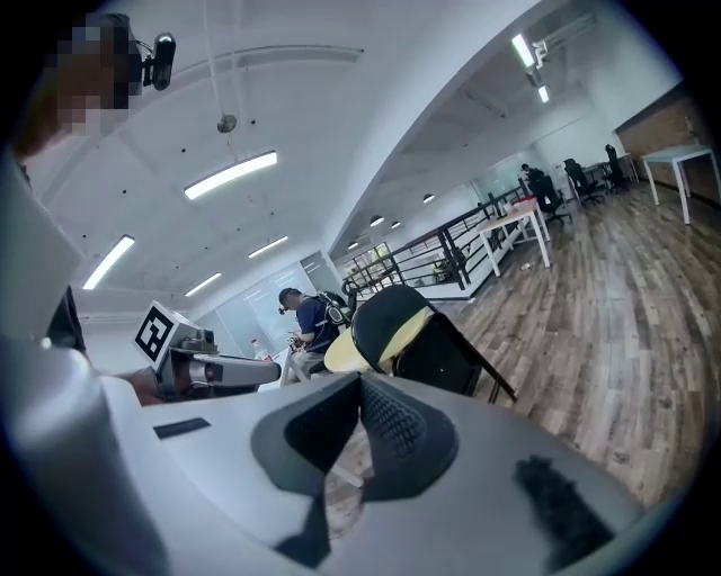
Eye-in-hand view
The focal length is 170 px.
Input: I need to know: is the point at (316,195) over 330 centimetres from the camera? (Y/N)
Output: Y
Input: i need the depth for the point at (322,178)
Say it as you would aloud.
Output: three hundred fifty-six centimetres
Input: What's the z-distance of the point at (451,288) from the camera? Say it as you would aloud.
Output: two hundred thirty-eight centimetres
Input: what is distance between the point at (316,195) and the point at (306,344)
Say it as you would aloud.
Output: four hundred thirty-eight centimetres
